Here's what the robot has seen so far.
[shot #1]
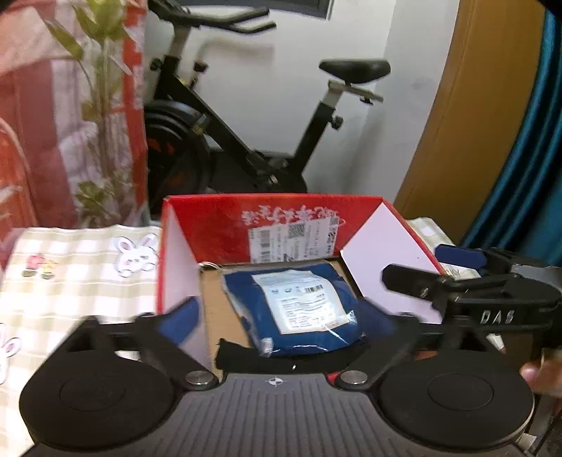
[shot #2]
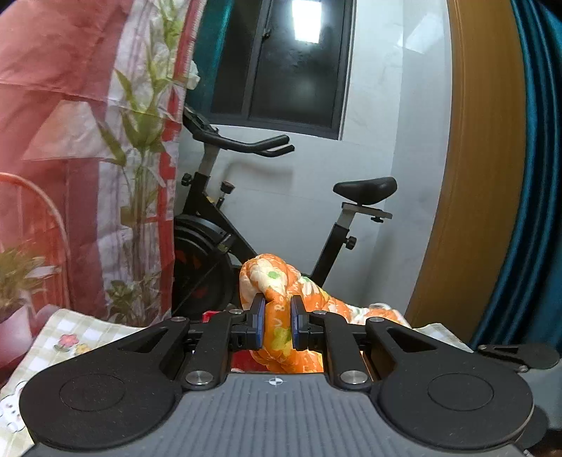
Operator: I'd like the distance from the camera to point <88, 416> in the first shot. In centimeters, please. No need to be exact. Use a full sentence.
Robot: The depth of point <88, 416> in the first shot is 4 cm.
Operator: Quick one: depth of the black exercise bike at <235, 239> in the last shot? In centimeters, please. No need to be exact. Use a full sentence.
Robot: The black exercise bike at <235, 239> in the last shot is at a depth of 105 cm.
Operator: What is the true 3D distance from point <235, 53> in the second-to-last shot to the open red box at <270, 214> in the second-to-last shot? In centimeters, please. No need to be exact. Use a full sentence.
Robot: In the real scene, point <235, 53> in the second-to-last shot and the open red box at <270, 214> in the second-to-last shot are separated by 99 cm, point to point.
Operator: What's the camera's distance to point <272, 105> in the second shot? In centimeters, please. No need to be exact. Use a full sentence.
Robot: The depth of point <272, 105> in the second shot is 128 cm.
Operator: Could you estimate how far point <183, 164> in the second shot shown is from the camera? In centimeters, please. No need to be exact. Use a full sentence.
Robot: The distance between the lens and point <183, 164> in the second shot shown is 106 cm.
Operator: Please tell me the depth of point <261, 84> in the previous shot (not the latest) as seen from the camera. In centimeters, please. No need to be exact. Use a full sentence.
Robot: The camera sees point <261, 84> in the previous shot (not the latest) at a depth of 103 cm.
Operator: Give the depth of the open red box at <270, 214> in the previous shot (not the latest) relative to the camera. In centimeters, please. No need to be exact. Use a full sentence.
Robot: The picture puts the open red box at <270, 214> in the previous shot (not the latest) at a depth of 34 cm.
